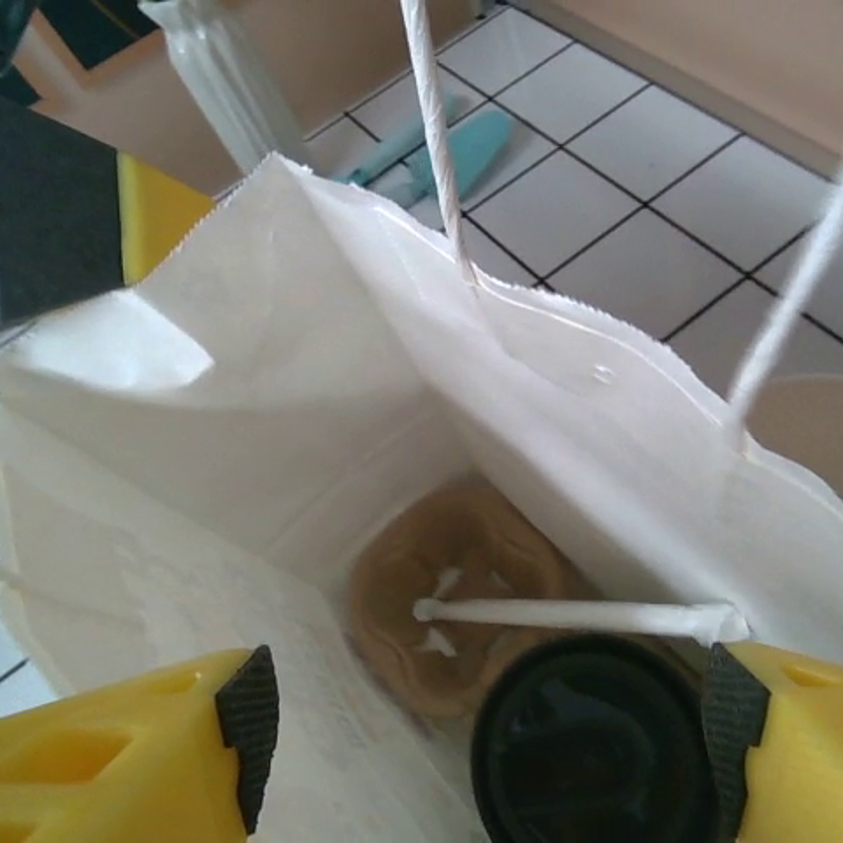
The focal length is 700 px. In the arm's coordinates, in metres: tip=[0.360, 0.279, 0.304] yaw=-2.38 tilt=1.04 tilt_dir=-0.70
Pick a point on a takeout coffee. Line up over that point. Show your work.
Takeout coffee: at (598, 752)
Spot straight below the gripper: (585, 791)
Error right in the picture ~ 0.005 m
Error up in the picture ~ 0.011 m
Picture right, in the arm's axes = (cos(yaw), sin(yaw)) = (cos(-2.38), sin(-2.38)) = (-0.724, -0.690)
Picture up, in the arm's axes = (-sin(yaw), cos(yaw)) = (0.690, -0.724)
Move = error right * picture right + error up * picture up = 0.005 * (-0.724, -0.690) + 0.011 * (0.690, -0.724) = (0.004, -0.011) m
Target = tip + move = (0.360, 0.279) + (0.004, -0.011) = (0.364, 0.268) m
Distance to move = sqrt(0.004**2 + (-0.011)**2) = 0.012 m
Lined up before moving (within 0.02 m)? 0.012 < 0.02, so yes
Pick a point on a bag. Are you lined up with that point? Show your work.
Bag: at (352, 352)
Spot straight below the gripper: (585, 791)
Error right in the picture ~ -0.066 m
Error up in the picture ~ 0.141 m
Picture right, in the arm's axes = (cos(yaw), sin(yaw)) = (cos(-2.38), sin(-2.38)) = (-0.724, -0.690)
Picture up, in the arm's axes = (-sin(yaw), cos(yaw)) = (0.690, -0.724)
Move = error right * picture right + error up * picture up = -0.066 * (-0.724, -0.690) + 0.141 * (0.690, -0.724) = (0.145, -0.057) m
Target = tip + move = (0.360, 0.279) + (0.145, -0.057) = (0.505, 0.222) m
Distance to move = sqrt(0.145**2 + (-0.057)**2) = 0.156 m
Lined up (within 0.02 m)? 0.156 >= 0.02, so no
